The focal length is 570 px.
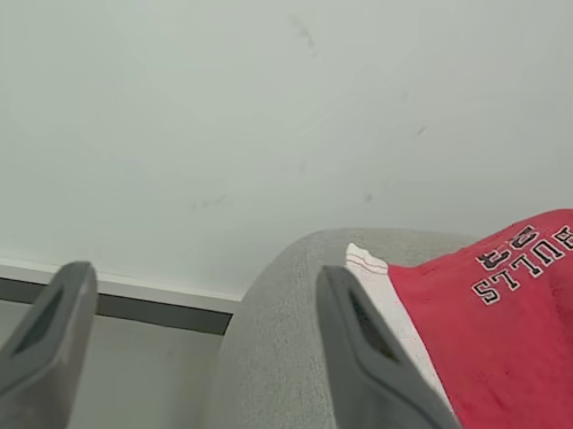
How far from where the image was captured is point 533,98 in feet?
2.151

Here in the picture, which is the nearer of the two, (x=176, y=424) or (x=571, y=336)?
(x=571, y=336)

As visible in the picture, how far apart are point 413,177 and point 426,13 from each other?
185 millimetres

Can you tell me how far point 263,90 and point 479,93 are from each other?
23.5cm

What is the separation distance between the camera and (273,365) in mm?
355

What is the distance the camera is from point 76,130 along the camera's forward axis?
63.2 cm

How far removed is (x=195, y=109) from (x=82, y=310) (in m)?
0.559

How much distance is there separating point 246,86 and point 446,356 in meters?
0.415

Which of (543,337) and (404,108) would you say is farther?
(404,108)

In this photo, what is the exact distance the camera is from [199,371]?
0.722m

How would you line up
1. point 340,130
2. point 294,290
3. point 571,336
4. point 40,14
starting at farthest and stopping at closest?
point 340,130 → point 40,14 → point 294,290 → point 571,336

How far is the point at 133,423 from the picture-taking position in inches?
24.74

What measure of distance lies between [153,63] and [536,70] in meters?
0.411

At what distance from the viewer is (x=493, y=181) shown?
0.704 metres

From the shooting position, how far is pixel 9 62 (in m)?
0.590

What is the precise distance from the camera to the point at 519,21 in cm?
61.4

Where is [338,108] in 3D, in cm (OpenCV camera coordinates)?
(5.4, -11.8, 64.5)

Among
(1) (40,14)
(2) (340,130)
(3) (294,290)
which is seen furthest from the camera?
(2) (340,130)

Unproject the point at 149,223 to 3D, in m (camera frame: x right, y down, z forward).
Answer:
(-0.175, 0.010, 0.698)

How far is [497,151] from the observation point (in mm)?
684

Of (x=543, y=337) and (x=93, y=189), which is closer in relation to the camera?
(x=543, y=337)

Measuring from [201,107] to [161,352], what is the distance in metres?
0.333

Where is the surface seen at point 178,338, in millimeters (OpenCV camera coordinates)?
(-153, 174, 766)
